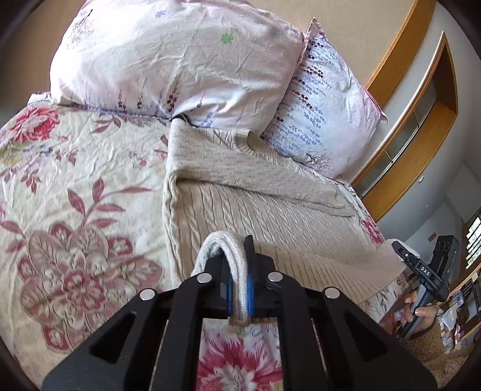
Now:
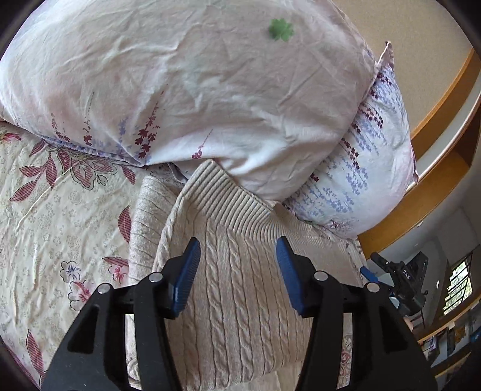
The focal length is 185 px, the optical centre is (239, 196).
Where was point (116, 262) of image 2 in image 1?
[160, 151]
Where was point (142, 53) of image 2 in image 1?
[169, 60]
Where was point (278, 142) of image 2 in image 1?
[240, 91]
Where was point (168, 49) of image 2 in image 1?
[180, 57]
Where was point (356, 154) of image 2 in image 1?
[306, 98]
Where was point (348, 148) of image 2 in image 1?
[298, 95]
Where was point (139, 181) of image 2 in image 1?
[169, 125]
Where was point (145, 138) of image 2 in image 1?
[172, 100]
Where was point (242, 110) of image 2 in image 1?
[217, 78]
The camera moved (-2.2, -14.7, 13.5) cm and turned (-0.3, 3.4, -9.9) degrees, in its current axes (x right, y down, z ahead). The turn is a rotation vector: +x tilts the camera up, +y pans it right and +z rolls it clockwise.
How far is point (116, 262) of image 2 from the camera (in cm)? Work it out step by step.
In image 1: (160, 151)
Lens distortion: too large to triangulate
Depth by eye ≈ 12.1 cm
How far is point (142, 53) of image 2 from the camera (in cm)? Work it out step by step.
In image 1: (169, 60)
Lens distortion: too large to triangulate
Depth by eye ≈ 8.8 cm
